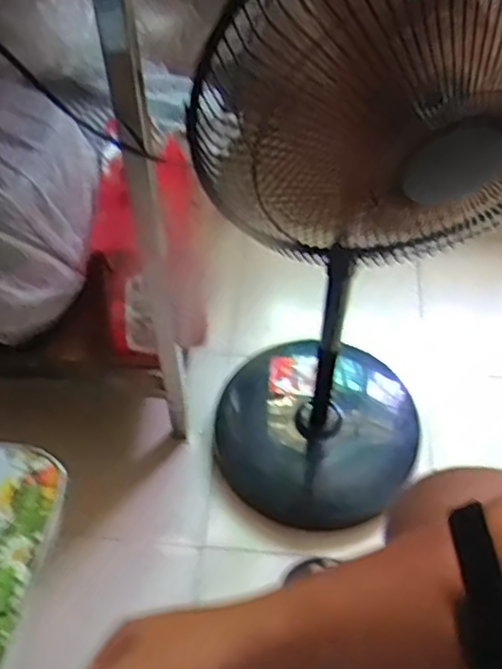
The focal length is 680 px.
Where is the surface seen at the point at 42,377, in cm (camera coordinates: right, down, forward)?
(-30.9, 6.5, 101.8)

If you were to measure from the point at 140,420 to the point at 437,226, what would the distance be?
0.586 meters

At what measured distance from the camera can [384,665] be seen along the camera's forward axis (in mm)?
360

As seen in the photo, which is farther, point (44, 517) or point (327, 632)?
point (44, 517)

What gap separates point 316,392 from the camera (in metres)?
1.059

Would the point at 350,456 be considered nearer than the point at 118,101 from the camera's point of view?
No

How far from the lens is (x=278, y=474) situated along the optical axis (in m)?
1.044

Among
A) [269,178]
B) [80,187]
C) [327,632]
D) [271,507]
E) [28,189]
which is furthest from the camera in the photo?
[271,507]

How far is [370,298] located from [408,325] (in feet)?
0.329

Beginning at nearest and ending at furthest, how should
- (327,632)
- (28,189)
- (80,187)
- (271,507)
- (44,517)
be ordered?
(327,632)
(44,517)
(28,189)
(80,187)
(271,507)

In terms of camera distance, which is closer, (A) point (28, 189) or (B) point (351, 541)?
(A) point (28, 189)

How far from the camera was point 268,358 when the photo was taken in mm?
1163

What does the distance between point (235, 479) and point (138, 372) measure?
0.224 m

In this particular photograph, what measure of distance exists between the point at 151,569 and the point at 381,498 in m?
0.353

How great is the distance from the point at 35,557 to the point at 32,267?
1.519ft

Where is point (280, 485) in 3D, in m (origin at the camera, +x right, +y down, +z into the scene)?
(0.046, 0.232, 1.031)

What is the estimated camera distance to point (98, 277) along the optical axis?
105.1 cm

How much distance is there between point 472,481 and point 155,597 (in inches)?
24.37

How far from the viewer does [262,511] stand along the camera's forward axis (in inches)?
40.09

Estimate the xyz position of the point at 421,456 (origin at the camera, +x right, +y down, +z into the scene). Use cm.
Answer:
(27.7, 19.9, 109.0)

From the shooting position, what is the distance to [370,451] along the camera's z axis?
103.1 centimetres

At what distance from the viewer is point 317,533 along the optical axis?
992mm

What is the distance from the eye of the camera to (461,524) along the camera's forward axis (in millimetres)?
380
